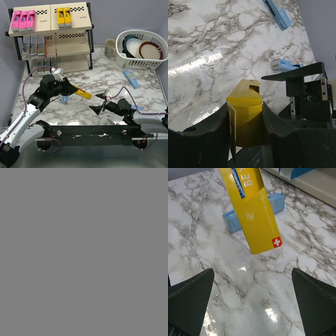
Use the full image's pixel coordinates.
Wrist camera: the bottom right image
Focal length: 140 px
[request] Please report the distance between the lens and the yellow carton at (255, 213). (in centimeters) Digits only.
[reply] 14.5
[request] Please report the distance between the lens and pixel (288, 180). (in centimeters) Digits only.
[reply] 45.1
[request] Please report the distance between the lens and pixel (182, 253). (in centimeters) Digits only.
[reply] 32.0
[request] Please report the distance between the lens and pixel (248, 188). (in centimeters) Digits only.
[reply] 14.5
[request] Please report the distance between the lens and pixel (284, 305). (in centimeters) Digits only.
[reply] 23.5
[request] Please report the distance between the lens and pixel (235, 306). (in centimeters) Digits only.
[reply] 24.1
